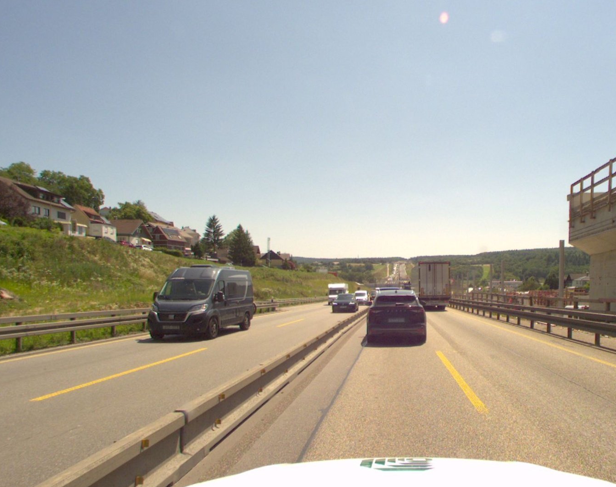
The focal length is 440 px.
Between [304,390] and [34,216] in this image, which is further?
[34,216]

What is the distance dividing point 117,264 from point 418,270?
3558 cm

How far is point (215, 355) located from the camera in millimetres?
11358

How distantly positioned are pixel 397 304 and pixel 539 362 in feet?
14.8

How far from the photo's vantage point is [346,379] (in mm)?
7530

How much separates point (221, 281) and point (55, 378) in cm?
822

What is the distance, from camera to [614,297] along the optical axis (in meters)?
17.2

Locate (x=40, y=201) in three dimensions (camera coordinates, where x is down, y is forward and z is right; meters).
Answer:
(-6.34, 88.13, -44.65)

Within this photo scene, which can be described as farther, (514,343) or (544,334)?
(544,334)

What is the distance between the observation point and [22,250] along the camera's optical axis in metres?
41.4

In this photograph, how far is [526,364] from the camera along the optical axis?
8.42m

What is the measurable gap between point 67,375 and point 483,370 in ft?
26.4

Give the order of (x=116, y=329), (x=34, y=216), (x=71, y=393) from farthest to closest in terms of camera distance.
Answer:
(x=34, y=216), (x=116, y=329), (x=71, y=393)

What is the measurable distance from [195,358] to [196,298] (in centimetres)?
536

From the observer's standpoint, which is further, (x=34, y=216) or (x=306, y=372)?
(x=34, y=216)

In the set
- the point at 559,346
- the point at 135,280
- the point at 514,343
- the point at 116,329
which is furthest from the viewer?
the point at 135,280

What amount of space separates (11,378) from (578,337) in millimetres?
14629

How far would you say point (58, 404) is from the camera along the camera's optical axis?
687 cm

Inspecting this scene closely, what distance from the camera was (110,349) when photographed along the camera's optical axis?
13579 mm

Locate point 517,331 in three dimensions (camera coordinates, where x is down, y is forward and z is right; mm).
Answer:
(3237, 15220, 7902)

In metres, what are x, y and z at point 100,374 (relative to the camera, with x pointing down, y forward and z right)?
(2.57, 9.33, -3.90)

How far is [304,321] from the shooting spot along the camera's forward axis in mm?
23810

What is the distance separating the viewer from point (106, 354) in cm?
1246
